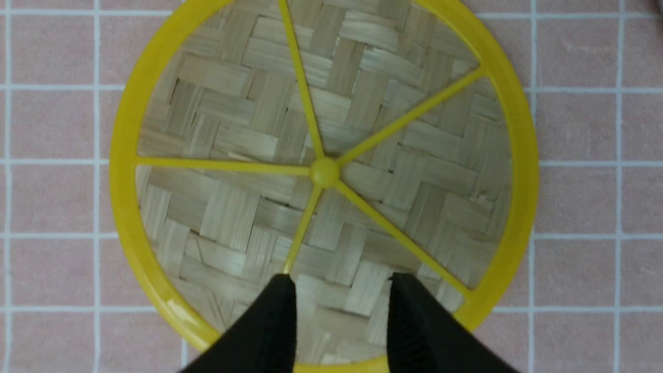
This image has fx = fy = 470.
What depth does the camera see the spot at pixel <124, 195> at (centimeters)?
Its depth is about 22.8 cm.
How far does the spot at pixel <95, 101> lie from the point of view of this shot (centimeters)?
The spot at pixel <95, 101> sits about 24.3 cm away.
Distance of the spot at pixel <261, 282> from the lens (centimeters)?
Maybe 22.4 cm.
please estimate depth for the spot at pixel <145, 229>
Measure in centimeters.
Its depth is about 22.8 cm.
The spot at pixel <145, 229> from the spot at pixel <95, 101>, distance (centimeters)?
~7.4 cm
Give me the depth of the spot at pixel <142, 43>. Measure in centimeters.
Approximately 24.5 cm.
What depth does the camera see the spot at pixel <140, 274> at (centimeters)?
I'd estimate 23.0 cm.
